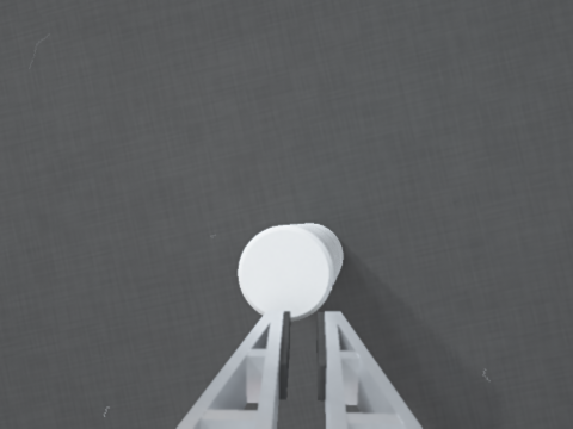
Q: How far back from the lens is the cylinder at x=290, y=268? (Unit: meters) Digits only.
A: 0.147
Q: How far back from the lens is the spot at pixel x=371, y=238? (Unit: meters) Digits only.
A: 0.215
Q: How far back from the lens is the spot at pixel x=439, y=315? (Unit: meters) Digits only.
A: 0.211
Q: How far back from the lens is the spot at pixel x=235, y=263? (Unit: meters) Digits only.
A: 0.221
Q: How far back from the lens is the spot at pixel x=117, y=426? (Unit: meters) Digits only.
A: 0.226
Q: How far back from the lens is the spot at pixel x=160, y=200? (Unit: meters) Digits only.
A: 0.225
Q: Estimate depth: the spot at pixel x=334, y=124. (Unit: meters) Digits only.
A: 0.217
